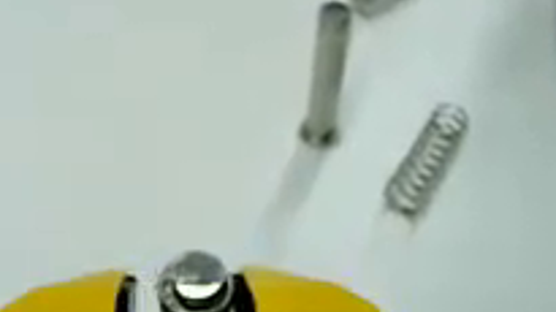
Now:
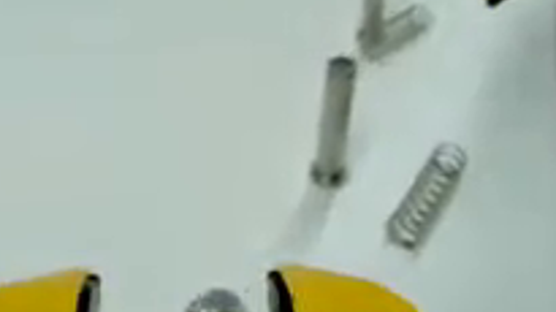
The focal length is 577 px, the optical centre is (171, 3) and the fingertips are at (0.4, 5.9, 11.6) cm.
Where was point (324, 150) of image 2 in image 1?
[315, 108]
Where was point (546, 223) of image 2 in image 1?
[552, 192]
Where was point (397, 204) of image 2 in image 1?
[395, 168]
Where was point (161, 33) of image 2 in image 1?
out of view
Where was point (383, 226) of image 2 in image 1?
[381, 191]
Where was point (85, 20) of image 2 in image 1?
out of view
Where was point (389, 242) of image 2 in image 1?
[386, 209]
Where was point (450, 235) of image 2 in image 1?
[451, 202]
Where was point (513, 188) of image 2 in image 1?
[515, 154]
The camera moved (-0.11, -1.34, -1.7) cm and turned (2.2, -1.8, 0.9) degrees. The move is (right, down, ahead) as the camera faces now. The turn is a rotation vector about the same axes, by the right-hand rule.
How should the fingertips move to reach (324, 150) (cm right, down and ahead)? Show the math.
Same point in image 1: (315, 108)
Lens distortion: too large to triangulate
Depth ≈ 22.1 cm
Right of the camera ≈ 6.1 cm
Down from the camera ≈ 5.9 cm
From the fingertips = (right, down, depth) - fingertips = (6.1, 5.9, 22.1) - (0.4, 5.9, 11.6) = (5.7, 0.0, 10.5) cm
Between the fingers? no
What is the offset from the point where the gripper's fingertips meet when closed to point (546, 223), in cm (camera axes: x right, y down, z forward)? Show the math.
Same point in image 1: (552, 192)
Lens distortion: too large to triangulate
Depth ≈ 18.8 cm
Right of the camera ≈ 15.4 cm
Down from the camera ≈ 9.1 cm
From the fingertips = (right, down, depth) - fingertips = (15.4, 9.1, 18.8) - (0.4, 5.9, 11.6) = (15.0, 3.2, 7.2) cm
Between the fingers? no
